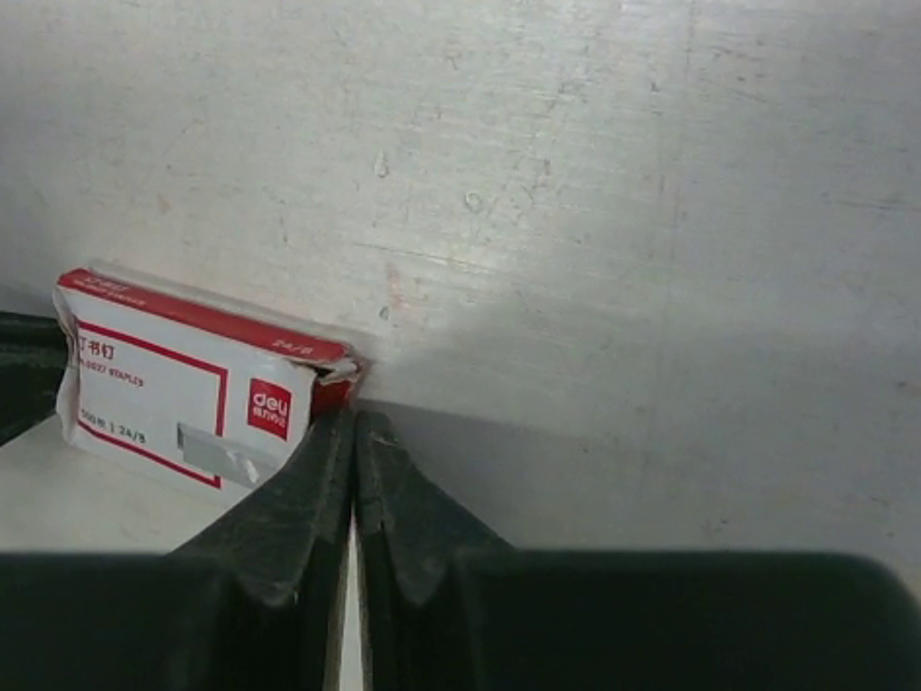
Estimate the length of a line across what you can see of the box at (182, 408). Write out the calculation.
True size: about 4.1 cm
Endpoints: (159, 479), (218, 301)
Apparent size = sqrt((218 - 159)^2 + (479 - 301)^2) = 188 px
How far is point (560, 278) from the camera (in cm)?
12.4
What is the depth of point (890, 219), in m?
0.101
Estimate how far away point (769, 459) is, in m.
0.117
